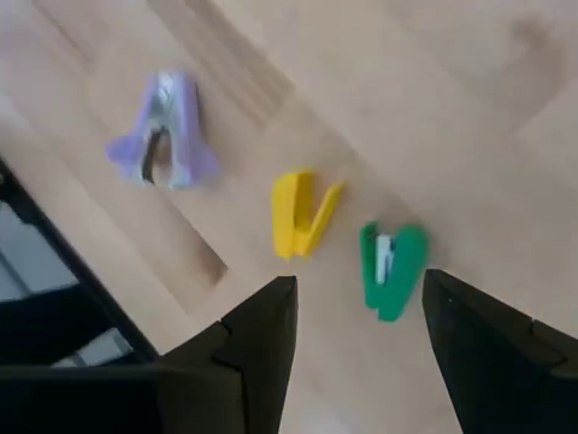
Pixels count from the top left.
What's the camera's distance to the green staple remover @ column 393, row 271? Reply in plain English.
Maybe 15.2 centimetres.
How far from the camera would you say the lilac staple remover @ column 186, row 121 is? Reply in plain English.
I'd estimate 18.4 centimetres.
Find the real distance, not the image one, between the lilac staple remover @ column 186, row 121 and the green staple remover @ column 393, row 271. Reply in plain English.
Roughly 11.5 centimetres in a straight line.
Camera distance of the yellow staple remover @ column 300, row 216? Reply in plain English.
About 17.0 centimetres from the camera.
